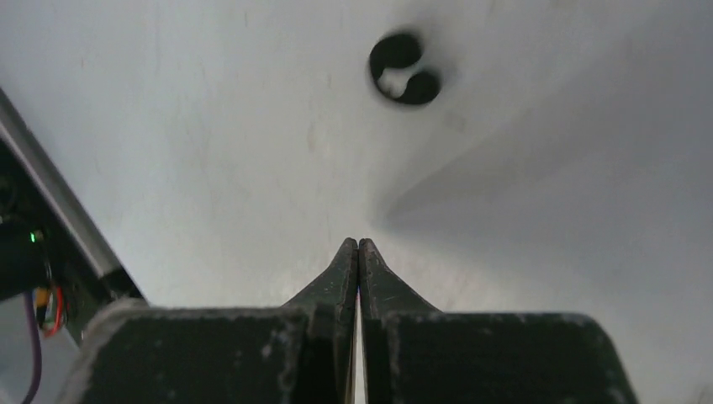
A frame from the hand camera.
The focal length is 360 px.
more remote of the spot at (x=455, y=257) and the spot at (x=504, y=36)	spot at (x=455, y=257)
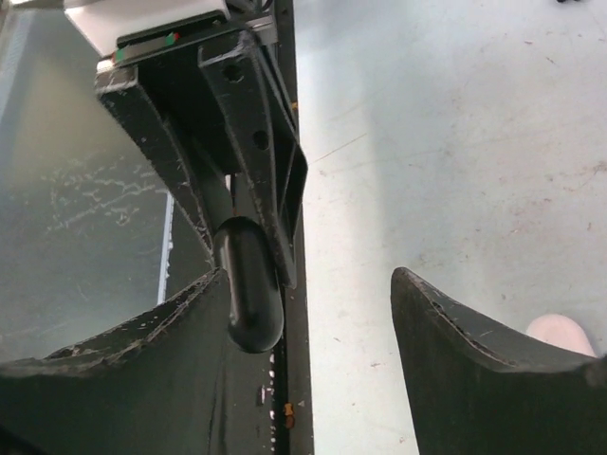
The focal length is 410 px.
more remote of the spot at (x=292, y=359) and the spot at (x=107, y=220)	spot at (x=107, y=220)
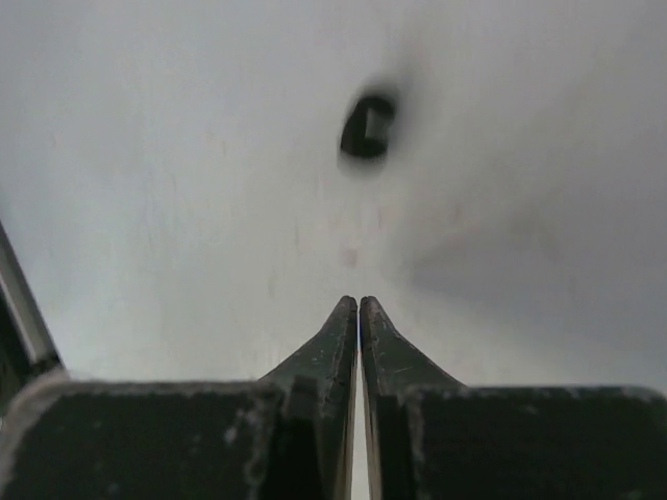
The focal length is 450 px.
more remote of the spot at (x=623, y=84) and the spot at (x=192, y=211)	spot at (x=192, y=211)
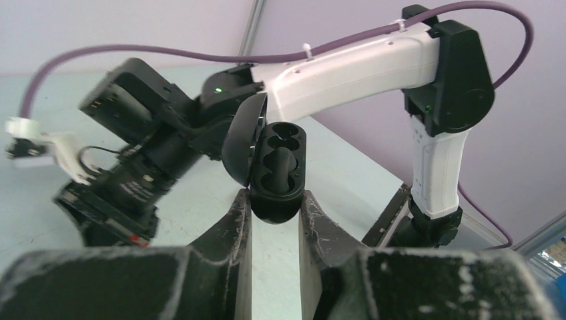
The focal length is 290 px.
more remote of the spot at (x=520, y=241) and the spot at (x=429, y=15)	spot at (x=520, y=241)
